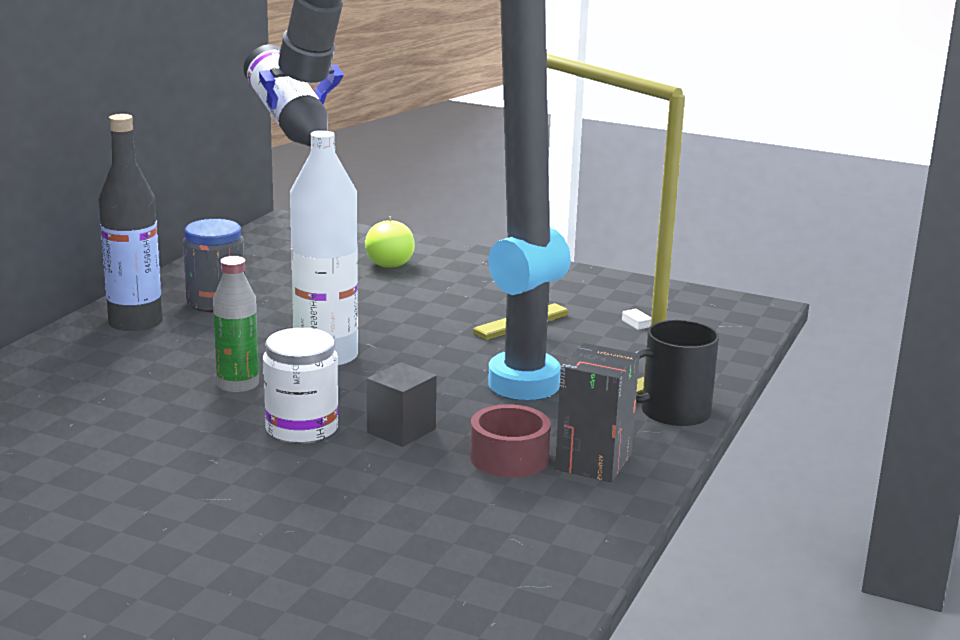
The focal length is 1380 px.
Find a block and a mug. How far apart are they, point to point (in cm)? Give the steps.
Block: at (401, 404), depth ≈ 163.9 cm
Mug: at (679, 372), depth ≈ 170.6 cm
Difference in the image plane ≈ 34.2 cm
Depth difference = 170.6 - 163.9 = 6.7 cm
Distance = √(difference in the image plane² + depth difference²) = √(34.2² + 6.7²) = 34.9 cm
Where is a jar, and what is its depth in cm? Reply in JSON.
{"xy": [207, 257], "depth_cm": 199.2}
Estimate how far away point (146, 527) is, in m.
1.48
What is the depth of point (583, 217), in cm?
512.5
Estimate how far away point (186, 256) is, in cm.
201.0
